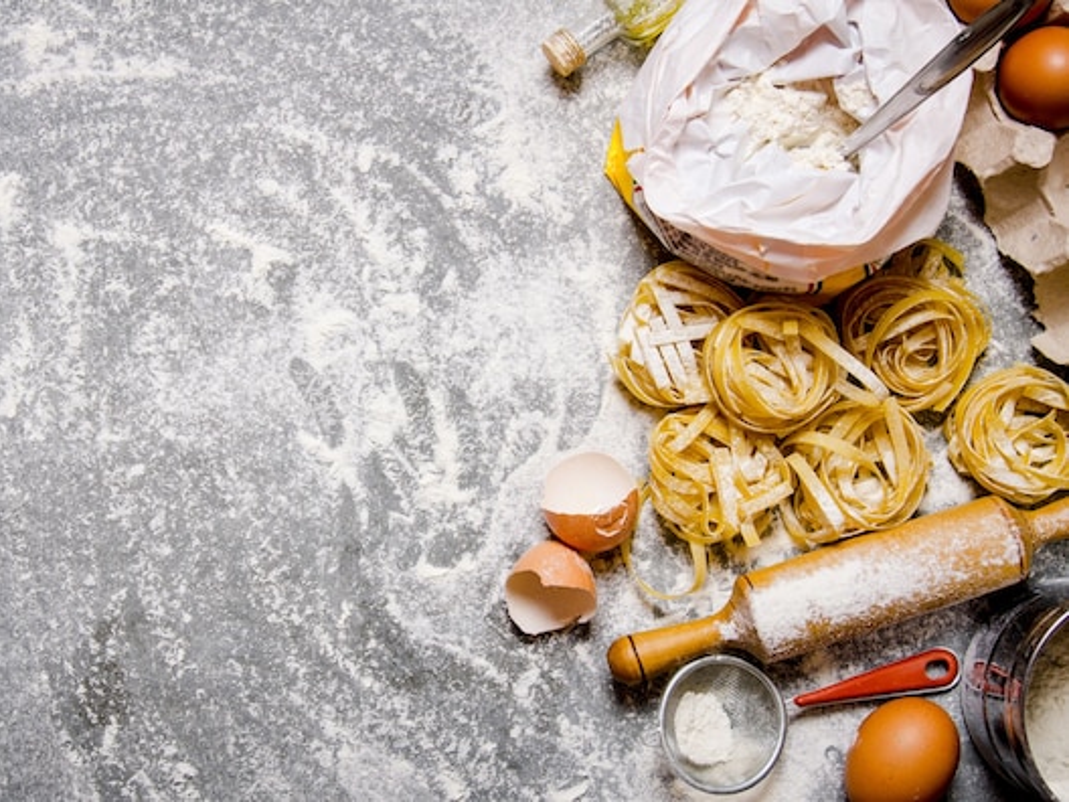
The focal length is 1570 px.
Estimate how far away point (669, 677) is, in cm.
66.6
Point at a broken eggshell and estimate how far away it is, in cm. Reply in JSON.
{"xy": [590, 501], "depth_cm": 65.9}
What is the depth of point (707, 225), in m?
0.624
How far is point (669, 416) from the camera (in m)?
0.662
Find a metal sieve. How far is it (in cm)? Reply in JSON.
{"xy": [721, 724], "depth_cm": 64.9}
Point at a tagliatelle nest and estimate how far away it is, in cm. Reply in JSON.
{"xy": [782, 367], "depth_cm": 65.3}
